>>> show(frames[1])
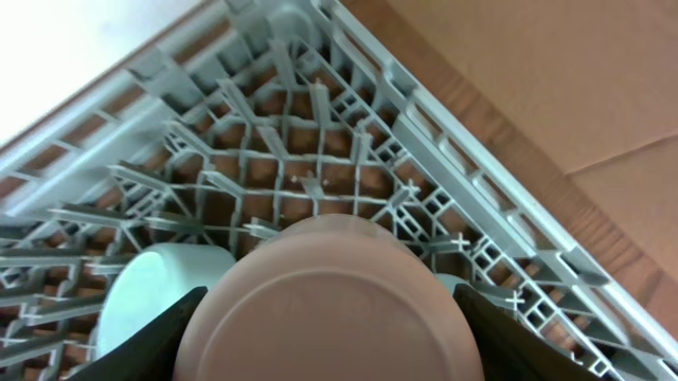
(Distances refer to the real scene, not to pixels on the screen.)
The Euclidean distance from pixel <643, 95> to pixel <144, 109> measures 39.3 cm.
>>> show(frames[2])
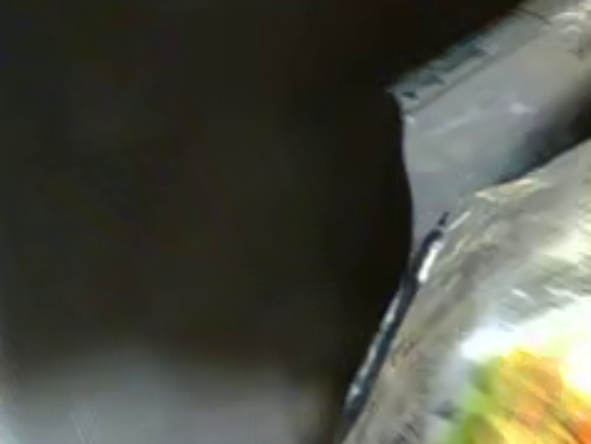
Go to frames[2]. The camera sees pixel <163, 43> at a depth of 9.4 cm.
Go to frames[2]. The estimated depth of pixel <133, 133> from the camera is 9.6 cm.
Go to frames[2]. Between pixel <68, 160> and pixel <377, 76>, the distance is 3.9 cm.
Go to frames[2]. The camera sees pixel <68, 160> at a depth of 9.6 cm.
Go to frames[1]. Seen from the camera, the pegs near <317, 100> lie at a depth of 29.0 cm.
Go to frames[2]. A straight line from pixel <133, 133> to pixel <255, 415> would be 4.2 cm long.
